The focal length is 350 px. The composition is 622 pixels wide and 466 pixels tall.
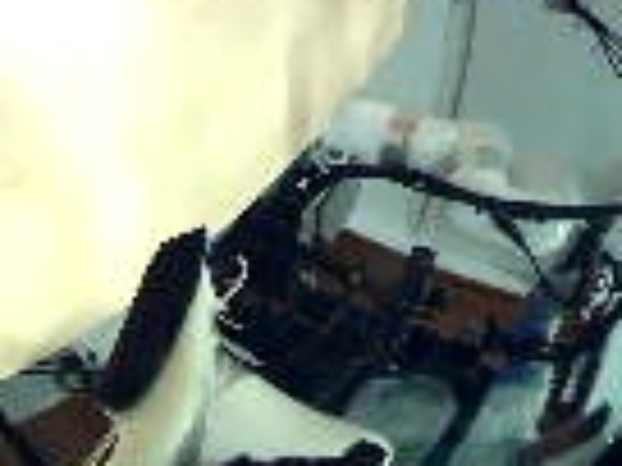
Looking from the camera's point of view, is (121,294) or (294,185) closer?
(121,294)

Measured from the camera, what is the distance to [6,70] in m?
0.11

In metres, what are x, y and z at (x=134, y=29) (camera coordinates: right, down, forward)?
(-0.101, -0.114, 0.165)

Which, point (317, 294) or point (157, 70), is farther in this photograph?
point (317, 294)

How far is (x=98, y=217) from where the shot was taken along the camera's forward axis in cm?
23.0

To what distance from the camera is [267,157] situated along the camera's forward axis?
408 mm

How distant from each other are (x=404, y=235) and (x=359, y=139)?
1466 millimetres

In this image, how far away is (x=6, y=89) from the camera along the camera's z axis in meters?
0.12

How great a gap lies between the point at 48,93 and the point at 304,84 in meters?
0.32

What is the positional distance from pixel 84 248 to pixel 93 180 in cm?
6.1

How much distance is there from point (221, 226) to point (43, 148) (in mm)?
242

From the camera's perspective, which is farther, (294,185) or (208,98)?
(294,185)

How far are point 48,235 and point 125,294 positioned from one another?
12.6 cm

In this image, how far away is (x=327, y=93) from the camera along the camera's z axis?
19.02 inches

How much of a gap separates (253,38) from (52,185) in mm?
209

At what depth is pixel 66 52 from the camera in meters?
0.14

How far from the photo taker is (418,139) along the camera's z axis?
0.56 m

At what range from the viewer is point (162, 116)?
0.23 metres

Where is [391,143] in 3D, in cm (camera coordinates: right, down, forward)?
(12.7, -12.6, 57.3)

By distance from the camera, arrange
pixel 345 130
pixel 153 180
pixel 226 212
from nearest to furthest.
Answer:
pixel 153 180
pixel 226 212
pixel 345 130

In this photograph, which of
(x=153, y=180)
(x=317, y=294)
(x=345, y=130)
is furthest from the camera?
(x=317, y=294)

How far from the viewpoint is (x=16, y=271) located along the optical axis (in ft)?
0.65

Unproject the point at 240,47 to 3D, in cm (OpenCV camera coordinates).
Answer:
(-5.3, -15.0, 26.6)
